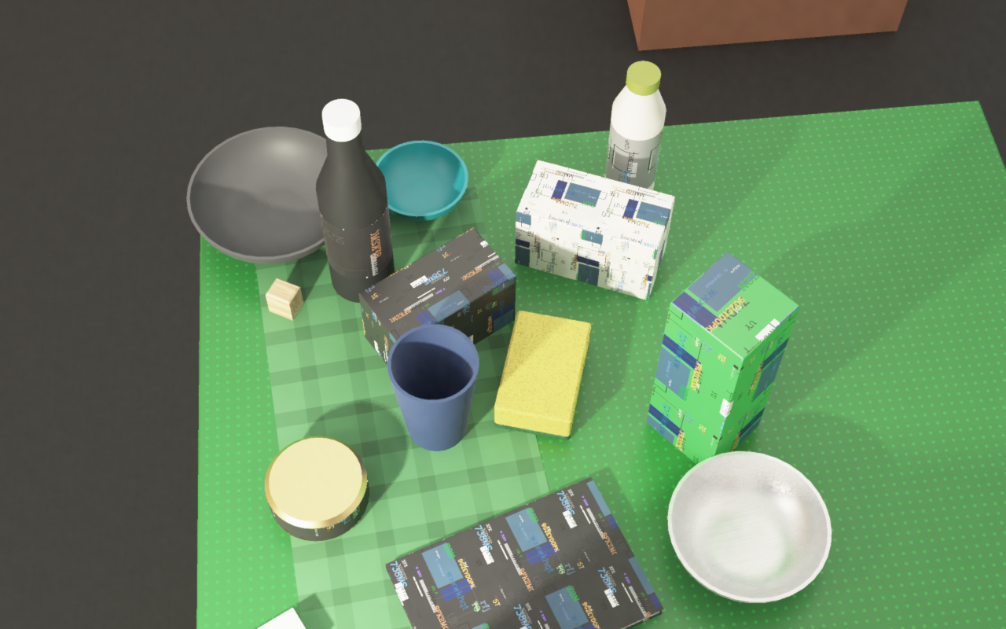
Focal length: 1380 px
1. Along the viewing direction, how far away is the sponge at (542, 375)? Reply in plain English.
Along the camera's viewing axis, the sponge at (542, 375) is 1.20m out.
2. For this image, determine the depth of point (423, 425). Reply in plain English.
The distance from the camera to point (423, 425) comes out to 1.15m.
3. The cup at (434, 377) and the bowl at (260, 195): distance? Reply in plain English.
The 3D distance between the cup at (434, 377) and the bowl at (260, 195) comes to 0.29m.
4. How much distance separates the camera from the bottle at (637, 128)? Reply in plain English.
In this image, the depth of the bottle at (637, 128) is roughly 1.26m.
